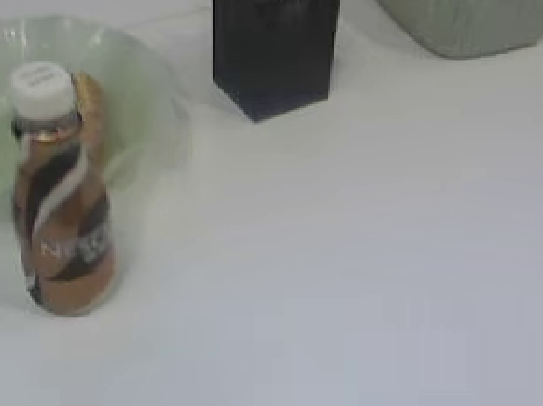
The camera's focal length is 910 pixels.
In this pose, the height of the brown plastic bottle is 164 mm.
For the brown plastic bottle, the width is 49 mm.
